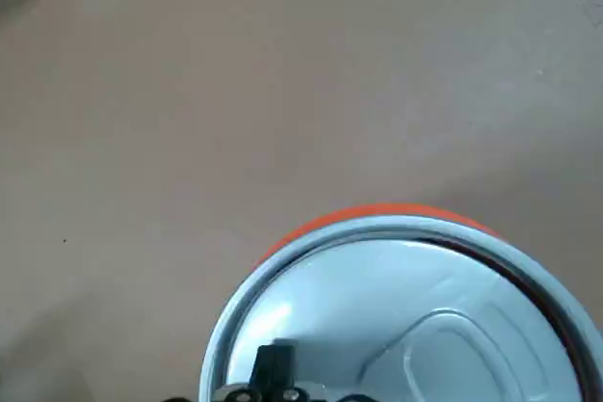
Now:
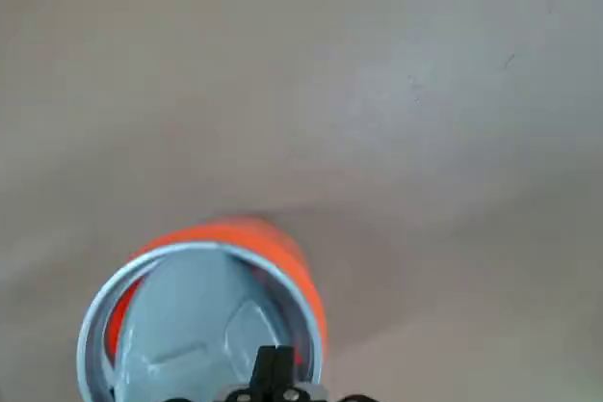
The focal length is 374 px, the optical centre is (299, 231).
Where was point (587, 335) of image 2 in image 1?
out of view
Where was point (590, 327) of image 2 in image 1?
out of view
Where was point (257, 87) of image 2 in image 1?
[370, 66]
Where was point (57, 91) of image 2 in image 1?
[153, 117]
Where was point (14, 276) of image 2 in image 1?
[122, 325]
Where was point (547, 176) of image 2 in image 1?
out of view
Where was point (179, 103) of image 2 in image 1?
[281, 104]
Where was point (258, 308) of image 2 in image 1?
[482, 330]
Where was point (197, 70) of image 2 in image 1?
[298, 63]
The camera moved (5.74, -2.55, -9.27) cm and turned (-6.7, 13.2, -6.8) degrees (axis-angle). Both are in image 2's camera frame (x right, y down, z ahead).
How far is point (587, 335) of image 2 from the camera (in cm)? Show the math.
Match in image 1: out of view, so can't triangulate
Depth by eye ≈ 47.6 cm
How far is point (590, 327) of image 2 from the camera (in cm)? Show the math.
Match in image 1: out of view, so can't triangulate
Depth by eye ≈ 47.6 cm
